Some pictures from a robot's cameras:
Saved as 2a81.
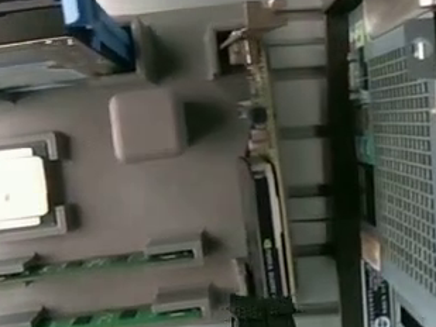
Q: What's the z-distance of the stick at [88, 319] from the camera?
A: approx. 36.4 cm
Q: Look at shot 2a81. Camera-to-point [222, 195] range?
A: approx. 36.8 cm
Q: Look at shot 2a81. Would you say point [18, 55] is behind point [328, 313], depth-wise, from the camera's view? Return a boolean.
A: false
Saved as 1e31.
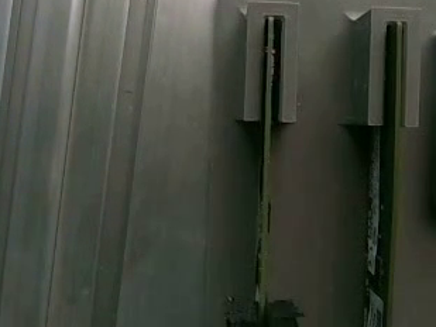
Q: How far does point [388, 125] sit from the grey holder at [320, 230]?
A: approx. 4.4 cm
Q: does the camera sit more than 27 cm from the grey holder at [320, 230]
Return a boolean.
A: false
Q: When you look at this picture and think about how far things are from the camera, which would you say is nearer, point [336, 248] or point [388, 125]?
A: point [388, 125]
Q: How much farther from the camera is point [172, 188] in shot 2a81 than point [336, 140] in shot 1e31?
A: 18.5 cm
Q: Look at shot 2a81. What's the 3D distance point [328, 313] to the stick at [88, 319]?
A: approx. 15.7 cm
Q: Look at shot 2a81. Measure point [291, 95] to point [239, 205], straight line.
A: approx. 8.2 cm
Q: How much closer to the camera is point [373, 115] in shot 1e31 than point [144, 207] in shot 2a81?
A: 20.9 cm
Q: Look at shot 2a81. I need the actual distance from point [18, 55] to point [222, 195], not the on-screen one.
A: approx. 17.1 cm
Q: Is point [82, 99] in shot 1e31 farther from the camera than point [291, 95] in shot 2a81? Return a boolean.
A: false
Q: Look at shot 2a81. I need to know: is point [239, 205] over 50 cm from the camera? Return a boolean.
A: false
